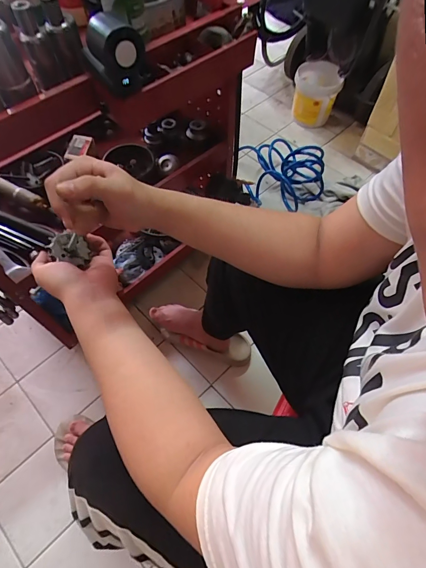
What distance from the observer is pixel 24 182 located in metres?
0.86

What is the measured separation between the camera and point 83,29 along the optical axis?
0.76 meters

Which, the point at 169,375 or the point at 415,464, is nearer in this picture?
the point at 415,464

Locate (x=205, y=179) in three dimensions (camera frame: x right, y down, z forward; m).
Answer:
(-0.026, -0.370, 1.207)

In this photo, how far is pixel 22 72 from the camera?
50.4cm

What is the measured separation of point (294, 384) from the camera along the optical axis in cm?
51.2

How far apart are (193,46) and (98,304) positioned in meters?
0.53

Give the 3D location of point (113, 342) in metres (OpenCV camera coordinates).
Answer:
(-0.113, 0.066, 0.390)

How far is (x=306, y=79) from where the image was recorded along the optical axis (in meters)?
1.55

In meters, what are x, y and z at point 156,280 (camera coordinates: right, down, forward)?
(-0.185, -0.012, 1.124)

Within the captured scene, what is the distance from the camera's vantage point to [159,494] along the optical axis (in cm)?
31.1

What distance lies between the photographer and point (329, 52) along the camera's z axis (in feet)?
4.91

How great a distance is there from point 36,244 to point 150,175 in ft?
1.10

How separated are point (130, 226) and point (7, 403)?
86.3 cm

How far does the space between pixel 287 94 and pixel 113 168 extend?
72.94 inches

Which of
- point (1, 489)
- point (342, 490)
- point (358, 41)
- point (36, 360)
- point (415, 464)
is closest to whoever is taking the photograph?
point (415, 464)

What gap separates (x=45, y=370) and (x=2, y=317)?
0.29 m

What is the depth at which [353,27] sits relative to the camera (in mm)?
1292

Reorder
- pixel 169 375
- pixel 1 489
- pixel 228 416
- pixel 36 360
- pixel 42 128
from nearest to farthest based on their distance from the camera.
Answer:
1. pixel 169 375
2. pixel 228 416
3. pixel 42 128
4. pixel 1 489
5. pixel 36 360

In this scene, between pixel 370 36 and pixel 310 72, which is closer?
pixel 370 36

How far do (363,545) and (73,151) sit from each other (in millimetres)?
1002

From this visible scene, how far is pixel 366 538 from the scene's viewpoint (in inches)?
4.85
